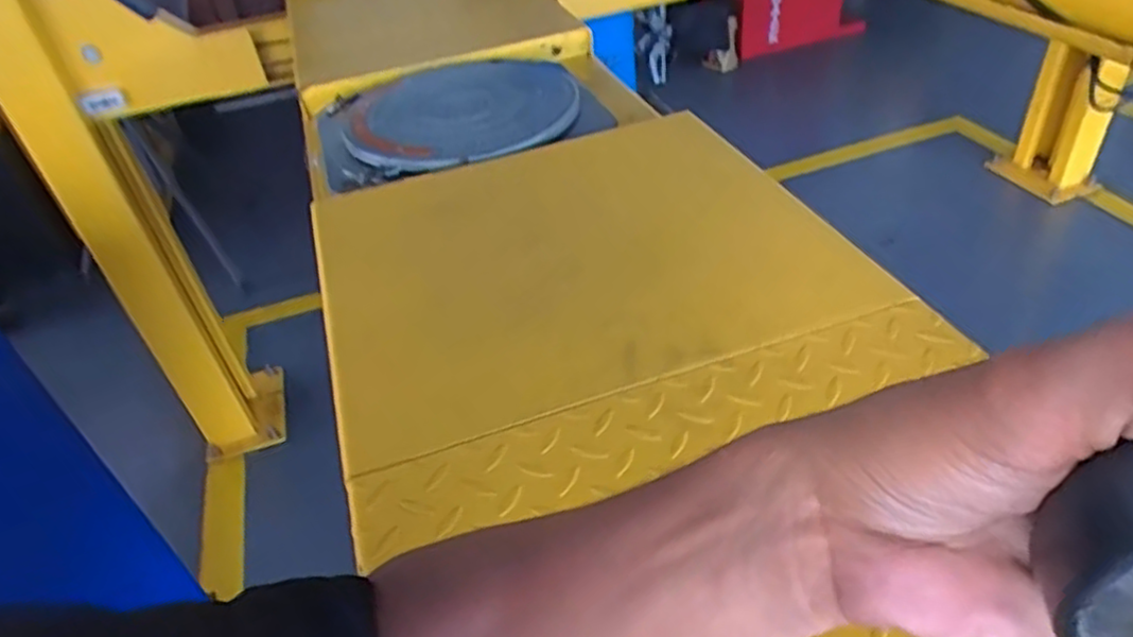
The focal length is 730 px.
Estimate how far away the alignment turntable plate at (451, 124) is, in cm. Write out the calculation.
Endpoints: (323, 146), (581, 91)
True size ≈ 39.1 cm
Size in pixels = √((581 − 323)² + (146 − 91)²) = 264 px
Depth = focal length × true size ÷ size in pixels = 730 × 39.1 ÷ 264 = 108.1 cm
